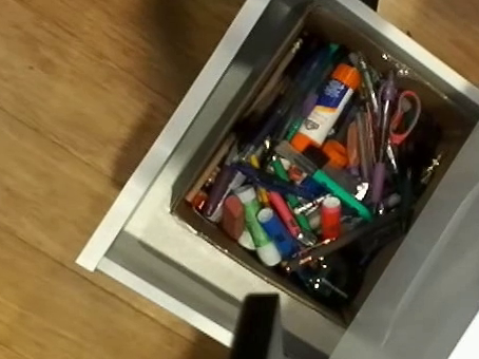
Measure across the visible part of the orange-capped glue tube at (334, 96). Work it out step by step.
Actual size ~ 9.6 cm
Edges: (300, 150), (353, 67)
Size in pixels = sqrt((353 - 300)**2 + (150 - 67)**2) = 98 px
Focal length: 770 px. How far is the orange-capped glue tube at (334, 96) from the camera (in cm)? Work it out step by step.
Depth = focal length * actual size / size in pixels = 770 * 9.6 / 98 = 75.4 cm
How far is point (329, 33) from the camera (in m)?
0.732
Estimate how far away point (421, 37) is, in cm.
119.3
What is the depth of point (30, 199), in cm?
108.9
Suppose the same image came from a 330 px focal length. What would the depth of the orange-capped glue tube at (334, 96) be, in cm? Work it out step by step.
Depth = focal length * actual size / size in pixels = 330 * 9.6 / 98 = 32.3 cm
